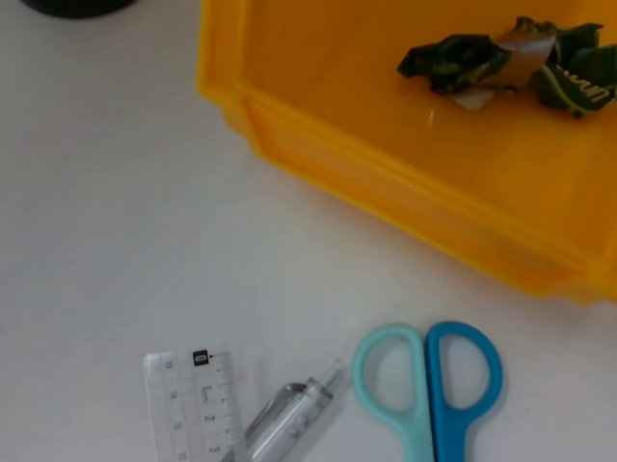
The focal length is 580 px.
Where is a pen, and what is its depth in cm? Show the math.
Position in the image: (289, 416)
Opposite edges: (276, 392), (311, 426)
Size in pixels = √((311 − 276)² + (426 − 392)²) = 49 px
Actual size ≈ 1.7 cm
Depth = focal length × actual size / size in pixels = 580 × 1.7 / 49 = 20.1 cm
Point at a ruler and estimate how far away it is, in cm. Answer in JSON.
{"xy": [193, 404], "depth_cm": 21.5}
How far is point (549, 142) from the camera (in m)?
0.252
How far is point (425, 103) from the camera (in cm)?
25.3
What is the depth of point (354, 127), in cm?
24.7
